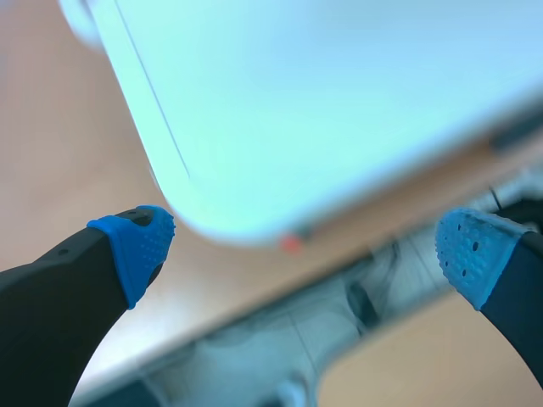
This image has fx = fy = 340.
i need the depth for the worktop near x=214, y=273
Reply in plain English.
Around 0.432 meters.
Which is closer to where the photo was taken from, the spot at x=48, y=308 or the spot at x=431, y=26? Reply in plain English.
The spot at x=48, y=308 is the nearer one.
What margin of depth does the spot at x=461, y=392 have over the spot at x=222, y=29? Reply in plain English.
The spot at x=461, y=392 is 0.125 meters farther back.
What depth would a depth sensor at the camera report for the spot at x=338, y=23? Reply in plain English.
Somewhere near 0.179 meters.
